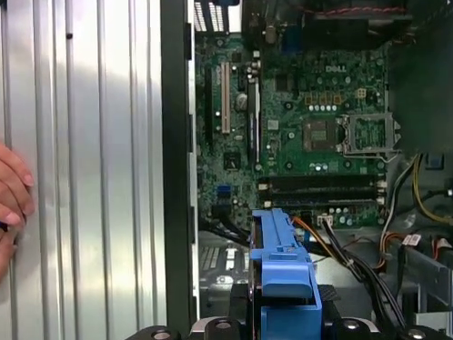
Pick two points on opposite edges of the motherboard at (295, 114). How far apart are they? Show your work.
Actual size: about 20.2 cm
Opposite edges: (295, 54), (295, 214)
Size in the image = 214 - 54 = 160 px
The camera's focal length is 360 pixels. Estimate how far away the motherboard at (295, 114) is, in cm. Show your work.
Depth = focal length * actual size / size in the image = 360 * 20.2 / 160 = 45.5 cm
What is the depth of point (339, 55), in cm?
46.0
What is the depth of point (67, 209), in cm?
46.2
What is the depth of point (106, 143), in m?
0.46
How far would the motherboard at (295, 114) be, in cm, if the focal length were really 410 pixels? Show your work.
Depth = focal length * actual size / size in the image = 410 * 20.2 / 160 = 51.8 cm
